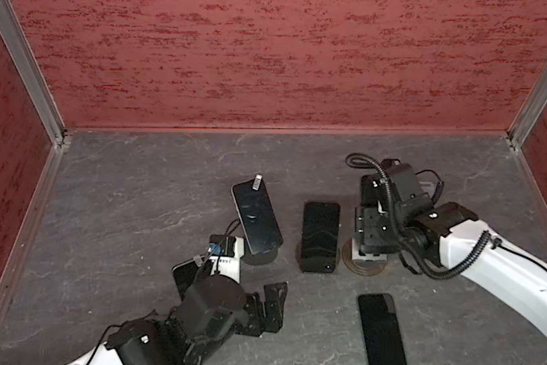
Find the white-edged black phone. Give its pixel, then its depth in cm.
(384, 342), 88.6 cm
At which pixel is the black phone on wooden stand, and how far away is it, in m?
(320, 222), 0.921 m
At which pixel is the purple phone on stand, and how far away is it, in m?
(255, 209), 0.962 m
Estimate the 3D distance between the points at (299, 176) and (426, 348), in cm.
46.5
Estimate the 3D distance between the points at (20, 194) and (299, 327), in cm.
69.7
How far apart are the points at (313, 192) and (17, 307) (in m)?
0.656
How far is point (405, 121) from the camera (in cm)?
125.0
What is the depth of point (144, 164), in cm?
117.0
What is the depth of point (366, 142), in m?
1.226
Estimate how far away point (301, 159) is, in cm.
119.1
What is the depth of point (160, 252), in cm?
101.4
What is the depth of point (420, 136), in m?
1.234
